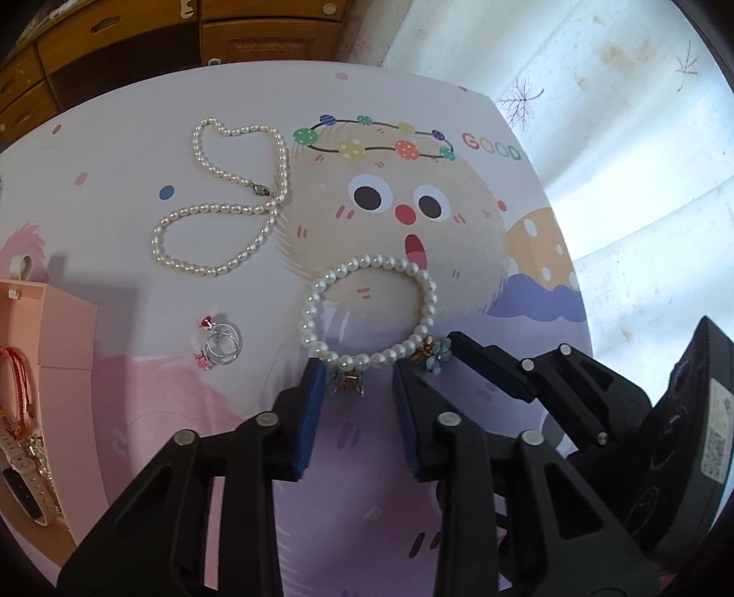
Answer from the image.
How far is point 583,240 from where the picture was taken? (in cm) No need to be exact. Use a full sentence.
Point 583,240 sits 21 cm from the camera.
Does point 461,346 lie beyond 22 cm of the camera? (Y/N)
N
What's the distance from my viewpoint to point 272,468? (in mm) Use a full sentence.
The camera sees point 272,468 at a depth of 63 mm.
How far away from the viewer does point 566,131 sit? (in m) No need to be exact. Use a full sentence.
The camera sees point 566,131 at a depth of 0.19 m.
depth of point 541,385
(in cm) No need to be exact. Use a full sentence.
The distance between the lens and point 541,385 is 12 cm.
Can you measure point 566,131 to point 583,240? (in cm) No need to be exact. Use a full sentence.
The direct distance between point 566,131 and point 583,240 works out to 11 cm.
